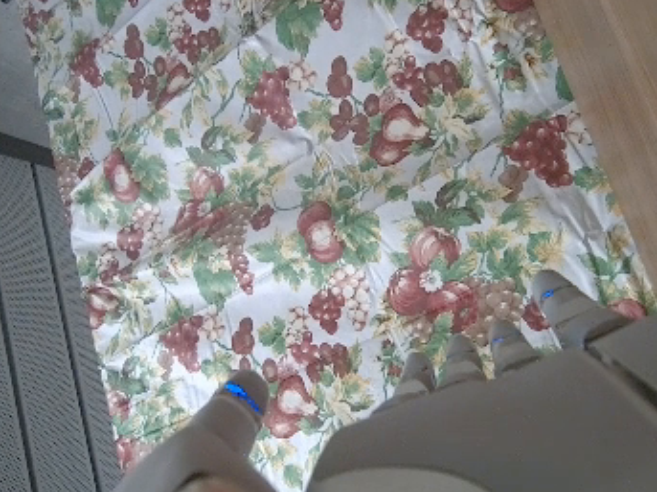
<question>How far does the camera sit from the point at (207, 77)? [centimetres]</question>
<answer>It's about 73.4 centimetres away.</answer>
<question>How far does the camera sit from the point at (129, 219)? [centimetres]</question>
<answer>It's about 79.8 centimetres away.</answer>
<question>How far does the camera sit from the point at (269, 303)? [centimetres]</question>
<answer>It's about 67.2 centimetres away.</answer>
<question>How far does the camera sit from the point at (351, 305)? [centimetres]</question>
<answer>It's about 62.5 centimetres away.</answer>
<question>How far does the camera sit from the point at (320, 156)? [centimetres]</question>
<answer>It's about 68.3 centimetres away.</answer>
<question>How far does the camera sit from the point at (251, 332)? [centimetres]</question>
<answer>It's about 67.2 centimetres away.</answer>
